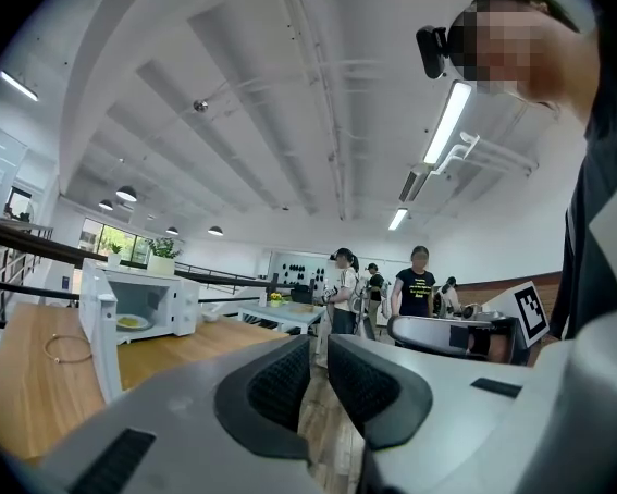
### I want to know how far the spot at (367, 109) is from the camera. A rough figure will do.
That's 1.9 m.

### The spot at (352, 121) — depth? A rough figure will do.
Roughly 2.1 m.

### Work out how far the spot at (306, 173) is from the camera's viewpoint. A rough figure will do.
Approximately 3.7 m.

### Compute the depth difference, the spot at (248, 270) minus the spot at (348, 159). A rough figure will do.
The gap is 2.6 m.

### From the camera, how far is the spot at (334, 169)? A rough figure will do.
I'd say 3.1 m.

